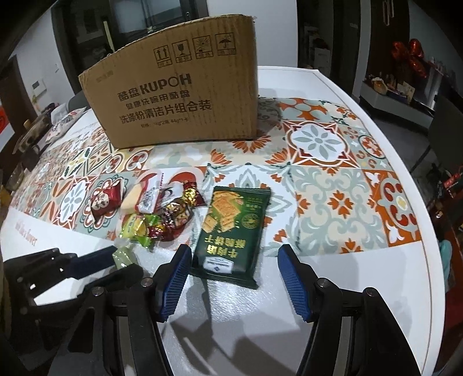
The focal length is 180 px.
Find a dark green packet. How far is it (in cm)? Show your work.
Location: (229, 242)
Endpoints: (201, 230), (260, 238)
Span in pixels = √((260 − 201)² + (238 − 230)²) = 60 px
Physical span ≈ 4.6 cm
Distance from the camera = focal length × physical span ÷ span in pixels = 180 × 4.6 ÷ 60 = 13.8 cm
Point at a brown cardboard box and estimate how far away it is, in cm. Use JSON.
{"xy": [184, 82], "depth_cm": 15.1}
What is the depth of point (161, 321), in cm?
6.0
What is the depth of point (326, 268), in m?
0.118
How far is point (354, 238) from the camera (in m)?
0.128
